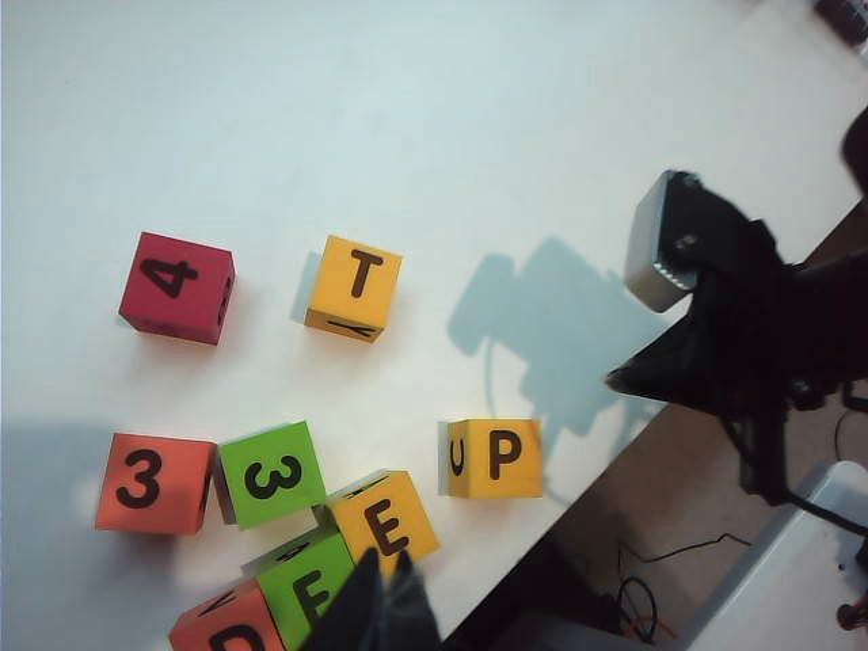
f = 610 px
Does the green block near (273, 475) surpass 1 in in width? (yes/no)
yes
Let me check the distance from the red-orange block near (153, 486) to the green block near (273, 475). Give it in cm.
about 6.2 cm
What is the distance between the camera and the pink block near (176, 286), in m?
about 0.361 m
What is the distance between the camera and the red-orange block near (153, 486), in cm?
about 33.8 cm
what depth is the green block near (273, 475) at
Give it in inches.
about 14.0 in
